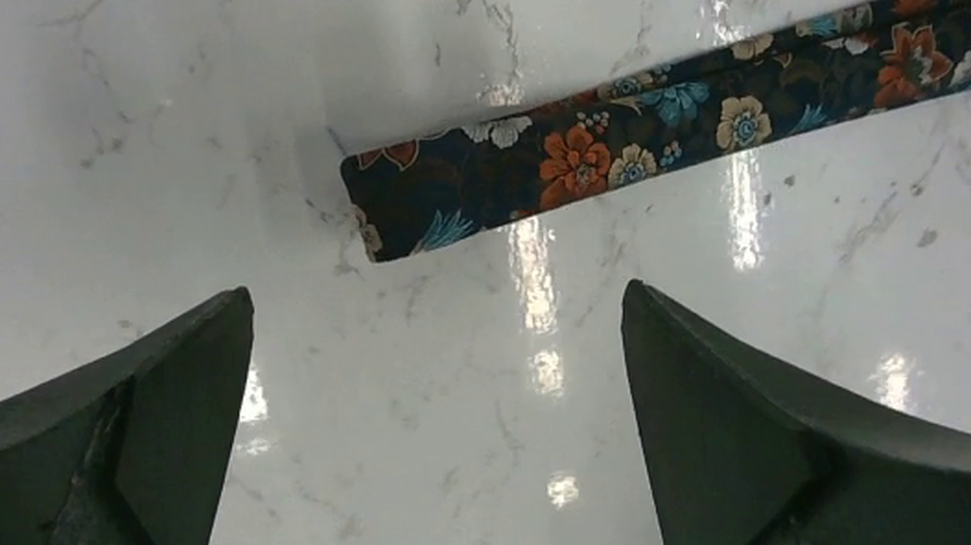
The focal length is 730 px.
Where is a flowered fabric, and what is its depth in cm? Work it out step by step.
Position in the image: (940, 39)
Edge pixels: (679, 63), (708, 158)
Size in the image = √((708 − 679)² + (158 − 63)²) = 99 px
Real size ≈ 3.6 cm
Depth = focal length × real size ÷ size in the image = 730 × 3.6 ÷ 99 = 26.5 cm
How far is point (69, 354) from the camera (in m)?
0.223
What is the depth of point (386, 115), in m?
0.239
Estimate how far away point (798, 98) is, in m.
0.268
